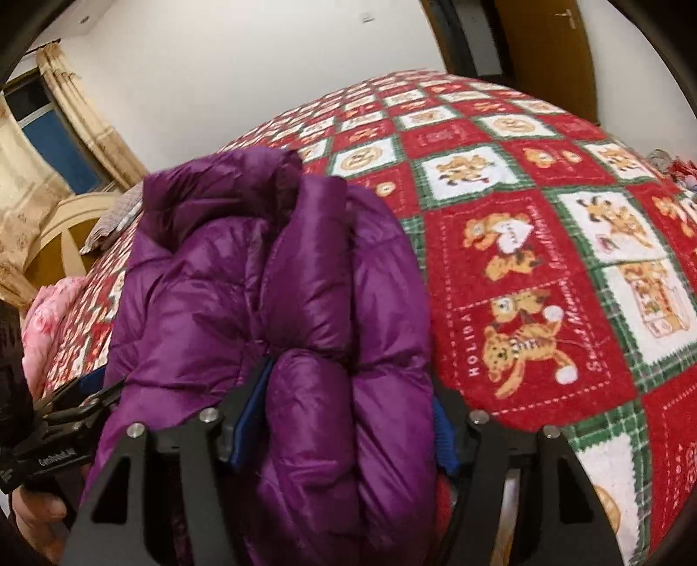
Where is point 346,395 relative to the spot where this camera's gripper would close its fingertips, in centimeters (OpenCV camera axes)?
(0.1, -0.1, -3.8)

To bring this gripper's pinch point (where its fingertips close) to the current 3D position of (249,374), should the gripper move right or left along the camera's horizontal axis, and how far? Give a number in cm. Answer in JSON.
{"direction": "left", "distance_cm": 3.8}

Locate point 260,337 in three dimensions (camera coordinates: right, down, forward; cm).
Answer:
(-3.8, 1.9, 12.1)

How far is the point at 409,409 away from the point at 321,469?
0.037 metres

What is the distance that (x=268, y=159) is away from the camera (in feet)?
0.476

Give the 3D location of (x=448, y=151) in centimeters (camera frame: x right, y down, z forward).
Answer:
(10.5, -14.1, 21.7)

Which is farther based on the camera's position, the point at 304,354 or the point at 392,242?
the point at 392,242

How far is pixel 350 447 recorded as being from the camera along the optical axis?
0.080m

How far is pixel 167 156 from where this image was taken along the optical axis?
177.8cm

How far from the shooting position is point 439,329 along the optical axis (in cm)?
11.7

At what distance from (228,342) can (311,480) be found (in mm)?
72

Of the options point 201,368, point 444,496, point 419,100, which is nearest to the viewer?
point 444,496

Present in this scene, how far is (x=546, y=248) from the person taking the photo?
0.115 m

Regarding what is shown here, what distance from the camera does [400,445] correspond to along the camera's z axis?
0.079m

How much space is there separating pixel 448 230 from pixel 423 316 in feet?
0.247

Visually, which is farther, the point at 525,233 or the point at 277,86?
the point at 277,86

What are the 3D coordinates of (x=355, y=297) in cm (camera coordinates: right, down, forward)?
(0.6, 0.0, 11.0)

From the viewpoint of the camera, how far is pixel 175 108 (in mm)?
1470

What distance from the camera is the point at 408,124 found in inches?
11.95

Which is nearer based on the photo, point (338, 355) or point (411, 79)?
point (338, 355)

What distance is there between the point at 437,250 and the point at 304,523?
0.484ft

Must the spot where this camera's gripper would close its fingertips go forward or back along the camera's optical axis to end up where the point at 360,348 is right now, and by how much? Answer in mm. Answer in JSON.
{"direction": "back", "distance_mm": 28}

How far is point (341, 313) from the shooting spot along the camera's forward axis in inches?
4.01

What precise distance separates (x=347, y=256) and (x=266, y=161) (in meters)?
0.086

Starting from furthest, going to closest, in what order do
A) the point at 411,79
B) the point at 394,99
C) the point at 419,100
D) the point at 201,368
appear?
the point at 411,79 > the point at 394,99 > the point at 419,100 > the point at 201,368

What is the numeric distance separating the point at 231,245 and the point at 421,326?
10.7cm

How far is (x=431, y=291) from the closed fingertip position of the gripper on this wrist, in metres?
0.060
